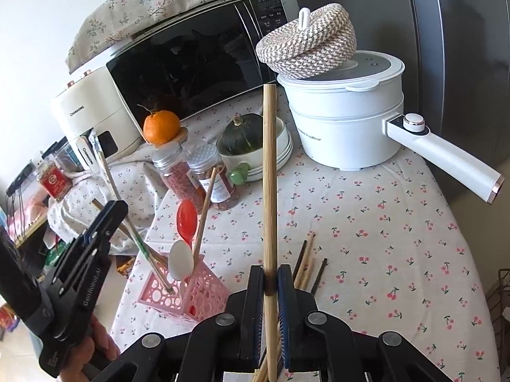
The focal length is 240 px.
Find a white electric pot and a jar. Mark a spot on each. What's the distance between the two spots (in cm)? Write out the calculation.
White electric pot: at (347, 111), depth ≈ 33.3 cm
Jar: at (206, 157), depth ≈ 38.3 cm
Gap across the image ≈ 23.2 cm
Depth gap = 38.3 − 33.3 = 5.0 cm
Straight-line distance = √(gap across the image² + depth gap²) = √(23.2² + 5.0²) = 23.7 cm
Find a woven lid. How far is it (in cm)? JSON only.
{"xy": [290, 39], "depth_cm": 27.8}
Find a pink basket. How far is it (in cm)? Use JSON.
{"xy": [199, 298], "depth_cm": 25.7}
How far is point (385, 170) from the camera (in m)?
0.409
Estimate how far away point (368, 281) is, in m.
0.289
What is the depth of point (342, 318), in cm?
26.6
